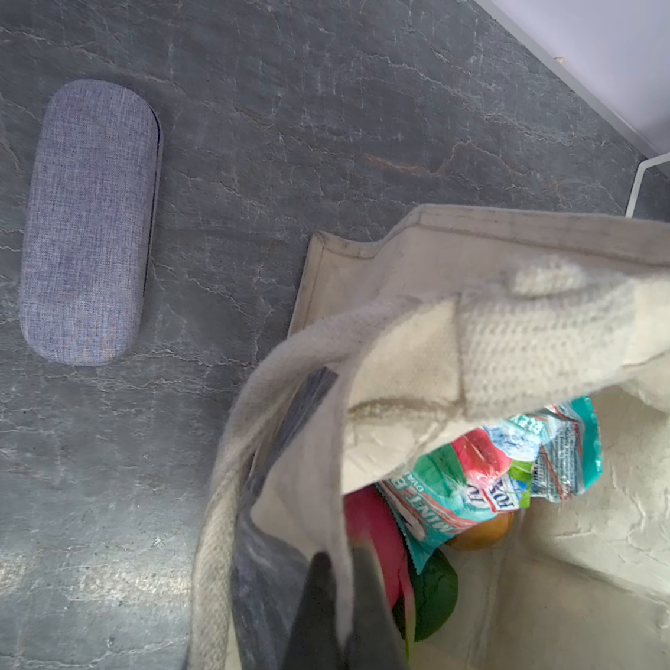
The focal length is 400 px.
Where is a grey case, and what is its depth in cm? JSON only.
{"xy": [87, 220], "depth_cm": 23.1}
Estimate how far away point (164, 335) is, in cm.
27.9
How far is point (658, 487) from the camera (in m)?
0.245
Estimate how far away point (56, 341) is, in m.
0.227
